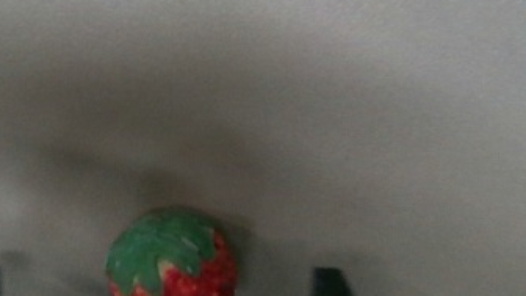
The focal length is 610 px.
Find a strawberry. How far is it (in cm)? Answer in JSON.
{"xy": [169, 267], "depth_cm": 13.4}
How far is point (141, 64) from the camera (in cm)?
15.2
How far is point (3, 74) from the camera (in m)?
0.15
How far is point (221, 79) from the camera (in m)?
0.15
